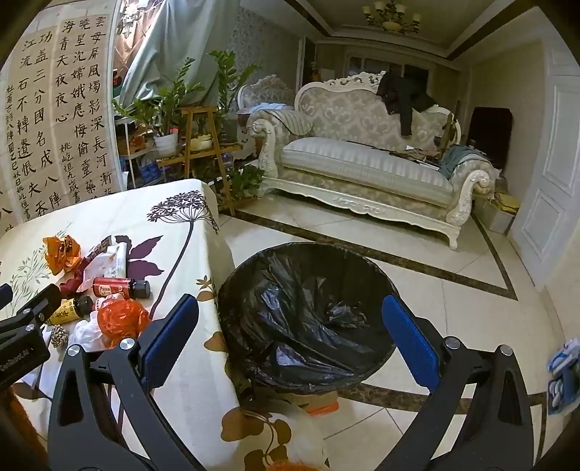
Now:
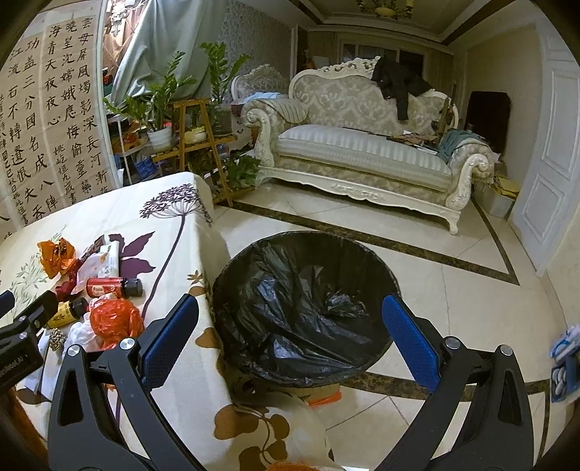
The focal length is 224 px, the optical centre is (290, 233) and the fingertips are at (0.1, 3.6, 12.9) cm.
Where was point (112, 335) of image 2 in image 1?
[120, 335]
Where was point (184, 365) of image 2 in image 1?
[194, 367]
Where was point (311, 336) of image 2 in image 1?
[314, 345]
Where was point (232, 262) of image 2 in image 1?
[238, 270]
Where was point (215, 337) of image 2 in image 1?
[223, 342]
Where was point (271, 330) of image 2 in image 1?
[274, 338]
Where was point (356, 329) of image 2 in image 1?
[357, 339]
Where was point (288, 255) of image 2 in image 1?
[293, 265]
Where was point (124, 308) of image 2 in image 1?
[133, 309]
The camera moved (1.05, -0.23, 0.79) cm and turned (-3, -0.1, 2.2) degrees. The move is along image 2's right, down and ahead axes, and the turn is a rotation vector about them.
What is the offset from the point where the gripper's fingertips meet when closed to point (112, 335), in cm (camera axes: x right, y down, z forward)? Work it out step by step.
Match in image 1: (120, 335)
Lens distortion: too large to triangulate
Depth ≈ 12.3 cm
Right of the camera ≈ -14.3 cm
Down from the camera ≈ 8.2 cm
From the fingertips = (right, down, depth) − fingertips = (-14.3, 8.2, 12.3) − (0.1, 3.6, 12.9) = (-14.4, 4.6, -0.6) cm
Would the fingertips close on that exact spot? no
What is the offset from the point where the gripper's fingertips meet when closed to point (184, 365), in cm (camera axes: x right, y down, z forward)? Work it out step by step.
Match in image 1: (194, 367)
Lens distortion: too large to triangulate
Depth ≈ 14.4 cm
Right of the camera ≈ -8.6 cm
Down from the camera ≈ 10.7 cm
From the fingertips = (right, down, depth) − fingertips = (-8.6, 10.7, 14.4) − (0.1, 3.6, 12.9) = (-8.7, 7.1, 1.5) cm
Would the fingertips close on that exact spot? no
